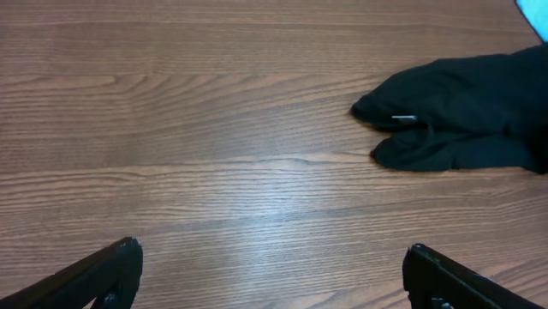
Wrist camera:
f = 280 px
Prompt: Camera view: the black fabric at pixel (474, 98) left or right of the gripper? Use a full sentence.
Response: The black fabric at pixel (474, 98) lies to the gripper's right.

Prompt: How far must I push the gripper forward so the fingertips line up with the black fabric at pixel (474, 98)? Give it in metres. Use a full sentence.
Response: Only counting the approach direction, the black fabric at pixel (474, 98) is forward of the fingertip plane by 0.307 metres.

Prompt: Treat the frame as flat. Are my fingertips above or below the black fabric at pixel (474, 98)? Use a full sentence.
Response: The fingertips appear below the black fabric at pixel (474, 98) in the frame.

